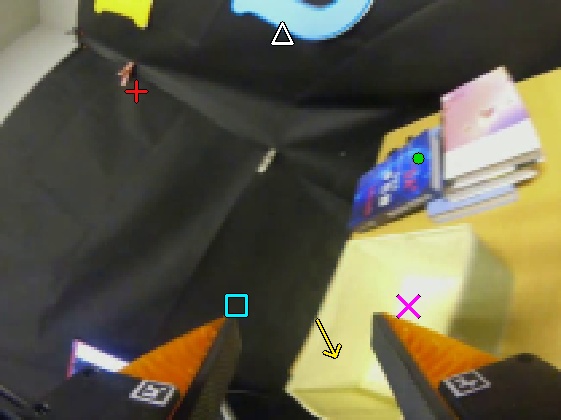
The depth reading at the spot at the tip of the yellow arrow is 37.2 cm.
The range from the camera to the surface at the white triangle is 62.7 cm.
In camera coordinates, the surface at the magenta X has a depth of 41.8 cm.
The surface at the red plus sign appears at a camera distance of 100.7 cm.
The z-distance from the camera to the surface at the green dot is 49.4 cm.
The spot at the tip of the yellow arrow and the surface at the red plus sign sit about 127.3 cm from each other.
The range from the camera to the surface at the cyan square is 91.2 cm.
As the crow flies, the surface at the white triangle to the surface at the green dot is 53.1 cm.
